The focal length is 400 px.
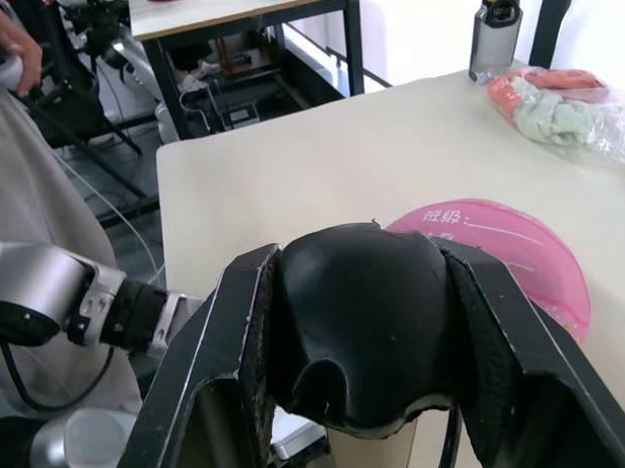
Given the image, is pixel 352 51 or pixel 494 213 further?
pixel 352 51

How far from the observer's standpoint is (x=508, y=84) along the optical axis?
66.9 cm

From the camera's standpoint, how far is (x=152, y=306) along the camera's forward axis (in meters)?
0.341

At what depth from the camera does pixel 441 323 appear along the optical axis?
70mm

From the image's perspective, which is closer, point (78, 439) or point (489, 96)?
point (78, 439)

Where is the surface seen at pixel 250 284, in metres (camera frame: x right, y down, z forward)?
(-0.011, 0.009, 0.073)

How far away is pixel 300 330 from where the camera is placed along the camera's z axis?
7.0 centimetres

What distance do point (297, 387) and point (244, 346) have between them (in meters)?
0.014

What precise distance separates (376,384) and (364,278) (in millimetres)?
18

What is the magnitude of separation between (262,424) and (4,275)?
32.8 centimetres

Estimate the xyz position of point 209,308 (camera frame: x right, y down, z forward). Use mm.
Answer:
(-18, 13, 68)

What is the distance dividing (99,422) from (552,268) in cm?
48.3

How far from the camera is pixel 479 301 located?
68 mm

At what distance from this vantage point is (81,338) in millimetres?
321

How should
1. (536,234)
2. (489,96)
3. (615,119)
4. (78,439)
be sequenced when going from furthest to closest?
(489,96)
(615,119)
(78,439)
(536,234)

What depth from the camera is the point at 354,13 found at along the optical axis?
140.4 cm

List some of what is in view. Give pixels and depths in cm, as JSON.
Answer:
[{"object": "black T-handle", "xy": [355, 328], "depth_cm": 6.7}]

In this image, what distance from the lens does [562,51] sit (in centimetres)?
87.8
